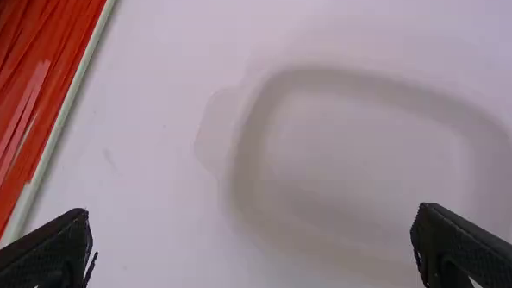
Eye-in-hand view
**Question:** need to line the fingers up with the white dish @ (363, 159), which way, left or right? Return JSON.
**Answer:** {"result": "right"}

**Question:** How far past the fingertips, in the pointing direction, is the white dish @ (363, 159)? Give it in centimetres. Return JSON.
**Answer:** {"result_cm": 14.5}

